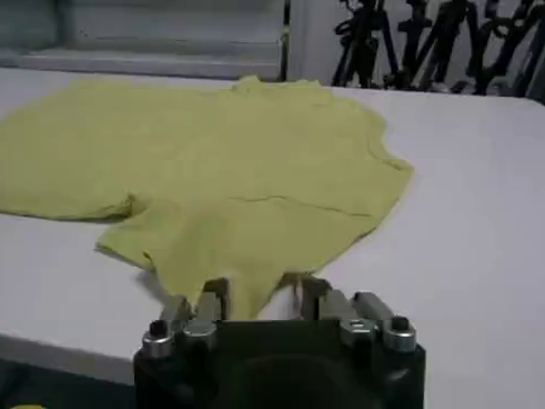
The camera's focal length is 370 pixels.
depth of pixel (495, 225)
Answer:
28.6 cm
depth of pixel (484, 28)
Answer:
121.7 cm
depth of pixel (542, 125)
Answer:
46.4 cm
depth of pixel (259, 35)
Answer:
120.0 cm
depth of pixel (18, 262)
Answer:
22.9 cm
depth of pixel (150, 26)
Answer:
126.4 cm
